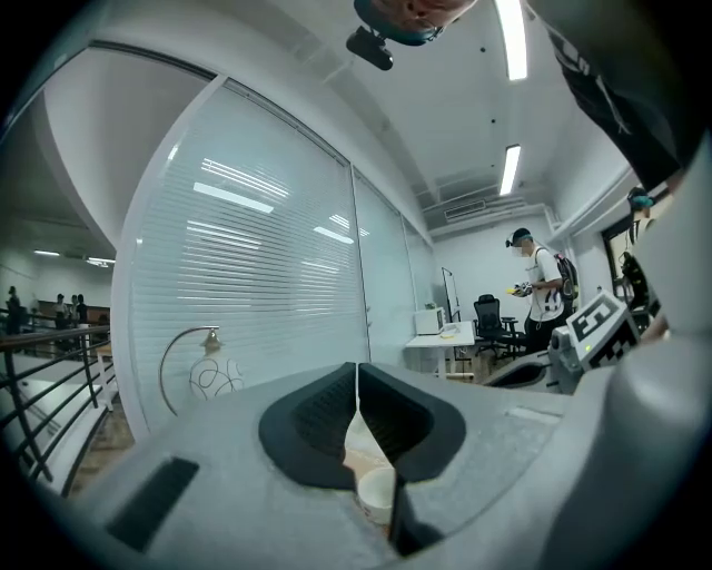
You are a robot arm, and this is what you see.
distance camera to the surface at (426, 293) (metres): 2.48
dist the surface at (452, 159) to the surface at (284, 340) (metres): 3.30
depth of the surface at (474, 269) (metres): 3.36
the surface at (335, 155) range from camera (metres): 1.09
